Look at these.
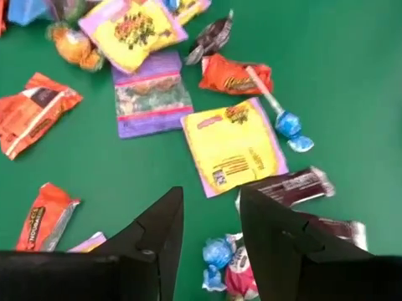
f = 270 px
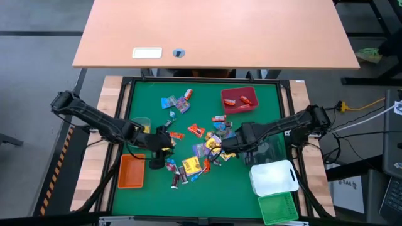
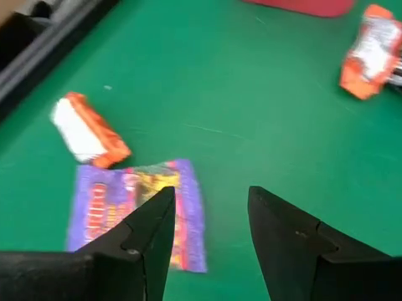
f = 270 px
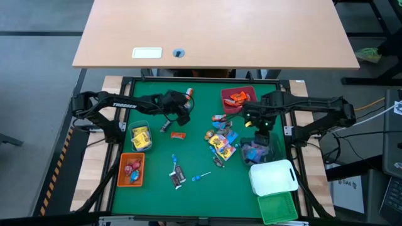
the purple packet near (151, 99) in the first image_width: 0.069 m
